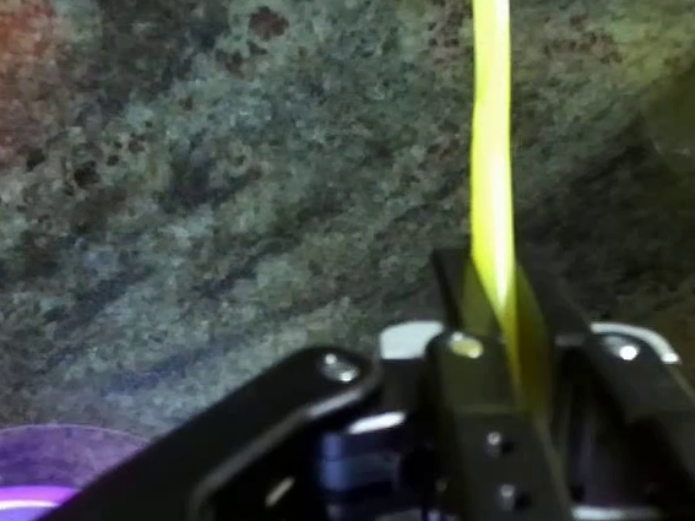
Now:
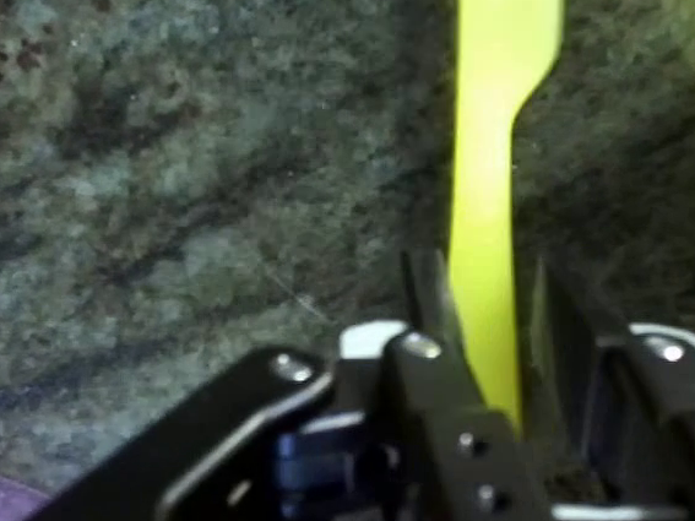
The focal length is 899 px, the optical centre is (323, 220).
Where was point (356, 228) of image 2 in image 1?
[378, 249]
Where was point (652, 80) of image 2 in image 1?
[587, 133]
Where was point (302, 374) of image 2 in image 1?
[348, 374]
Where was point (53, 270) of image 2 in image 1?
[162, 290]
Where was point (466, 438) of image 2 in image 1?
on the gripper
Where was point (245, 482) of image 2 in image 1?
on the gripper
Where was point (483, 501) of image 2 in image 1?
on the gripper
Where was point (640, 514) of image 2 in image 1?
on the gripper
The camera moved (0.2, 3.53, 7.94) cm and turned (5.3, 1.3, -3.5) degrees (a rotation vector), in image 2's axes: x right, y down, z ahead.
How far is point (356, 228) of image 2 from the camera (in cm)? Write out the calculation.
In image 1: (378, 249)
Lens distortion: small
Without the rotation = (378, 249) rotated by (-5.3, -1.3, 3.5) degrees = (353, 335)
Shift in y = 335 - 228 = 107 px
Pixels from centre = 335 - 220 = 115 px
Depth = (focal length * move down - pixels from centre * move ahead) / shift = (899 * 3.53 - 115 * 7.94) / 107 = (3173.47 - 913.1) / 107 = 2260.37 / 107 = 21.1 cm
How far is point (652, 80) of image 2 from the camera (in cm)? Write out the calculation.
In image 1: (587, 133)
Lens distortion: small
Without the rotation = (587, 133) rotated by (-5.3, -1.3, 3.5) degrees = (566, 232)
Shift in y = 232 - 80 = 152 px
Pixels from centre = 232 - 220 = 12 px
Depth = (focal length * move down - pixels from centre * move ahead) / shift = (899 * 3.53 - 12 * 7.94) / 152 = (3173.47 - 95.28) / 152 = 3078.19 / 152 = 20.3 cm
